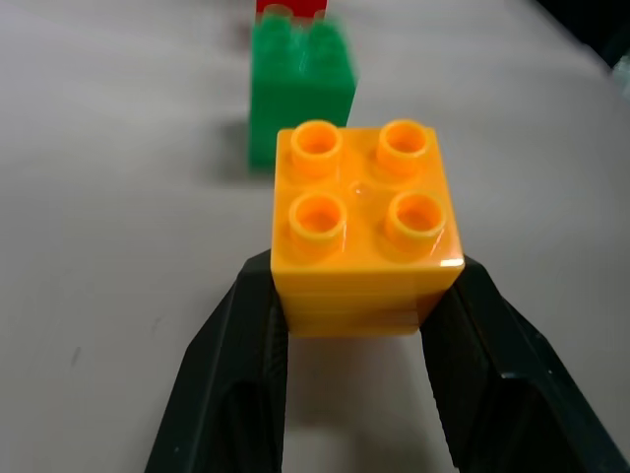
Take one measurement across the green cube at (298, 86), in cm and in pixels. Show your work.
True size: about 3.2 cm
Endpoints: (251, 85), (355, 88)
Apparent size = sqrt((355 - 251)^2 + (88 - 85)^2) = 104 px
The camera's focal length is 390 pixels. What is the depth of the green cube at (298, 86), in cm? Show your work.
Depth = focal length * true size / apparent size = 390 * 3.2 / 104 = 12.0 cm
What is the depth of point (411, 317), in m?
0.083
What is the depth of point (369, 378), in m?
0.091
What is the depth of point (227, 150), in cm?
14.8
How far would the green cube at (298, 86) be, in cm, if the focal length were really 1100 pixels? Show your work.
Depth = focal length * true size / apparent size = 1100 * 3.2 / 104 = 33.8 cm
